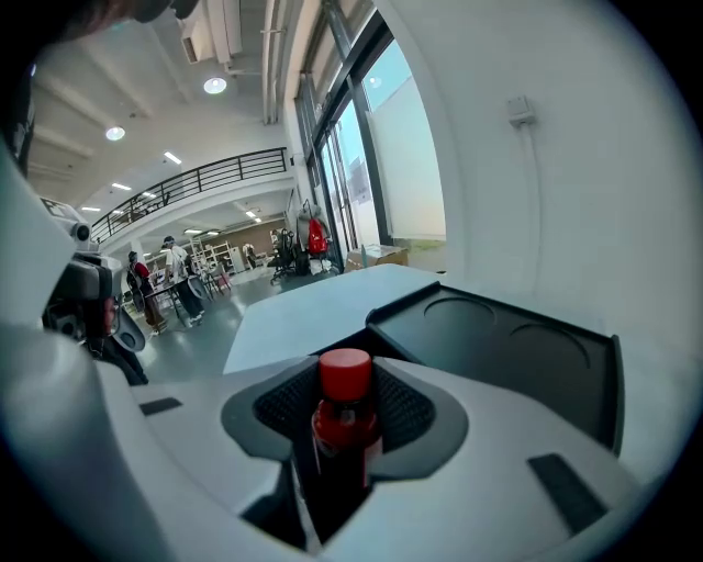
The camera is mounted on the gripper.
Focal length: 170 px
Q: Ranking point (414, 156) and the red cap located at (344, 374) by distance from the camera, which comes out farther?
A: point (414, 156)
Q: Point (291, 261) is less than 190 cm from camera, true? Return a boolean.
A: false
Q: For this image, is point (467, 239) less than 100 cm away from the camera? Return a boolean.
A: true
